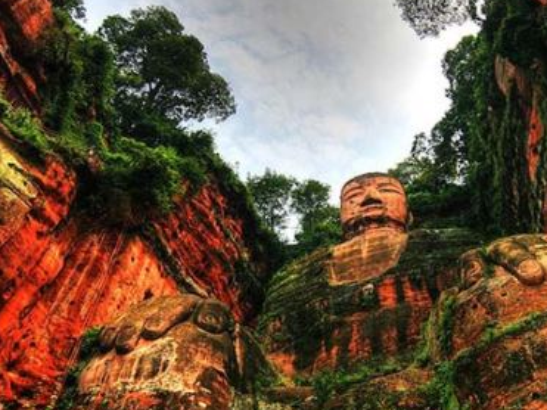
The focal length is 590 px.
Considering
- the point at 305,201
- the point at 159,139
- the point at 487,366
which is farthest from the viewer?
the point at 305,201

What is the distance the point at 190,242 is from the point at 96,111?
6474 millimetres

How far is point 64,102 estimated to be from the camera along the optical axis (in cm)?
2223

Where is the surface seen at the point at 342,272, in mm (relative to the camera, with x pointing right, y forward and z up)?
(2742, 23021, -2648)

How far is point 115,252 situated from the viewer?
1918cm

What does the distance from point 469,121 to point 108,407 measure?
22997mm

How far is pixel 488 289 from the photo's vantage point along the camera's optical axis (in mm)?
14138

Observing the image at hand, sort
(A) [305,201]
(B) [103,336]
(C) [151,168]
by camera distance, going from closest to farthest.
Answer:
(B) [103,336] → (C) [151,168] → (A) [305,201]

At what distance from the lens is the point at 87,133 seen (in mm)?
22131

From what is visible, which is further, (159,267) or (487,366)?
(159,267)

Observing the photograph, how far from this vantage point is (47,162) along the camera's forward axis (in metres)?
16.7

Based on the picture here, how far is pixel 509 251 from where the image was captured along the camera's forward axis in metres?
14.9

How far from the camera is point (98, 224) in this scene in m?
18.9

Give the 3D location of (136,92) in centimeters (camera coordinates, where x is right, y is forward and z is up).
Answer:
(-707, 3096, 582)

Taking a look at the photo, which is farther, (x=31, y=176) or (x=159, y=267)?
(x=159, y=267)

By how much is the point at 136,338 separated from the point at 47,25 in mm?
13849

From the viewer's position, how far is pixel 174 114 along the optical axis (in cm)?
3216

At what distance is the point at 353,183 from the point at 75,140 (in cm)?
1408

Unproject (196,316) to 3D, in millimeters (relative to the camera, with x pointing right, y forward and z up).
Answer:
(-2052, 15926, -3011)

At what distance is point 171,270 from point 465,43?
2221 centimetres

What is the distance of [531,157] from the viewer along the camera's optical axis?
21.3m

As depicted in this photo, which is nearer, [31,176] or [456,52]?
[31,176]

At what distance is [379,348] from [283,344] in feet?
11.6
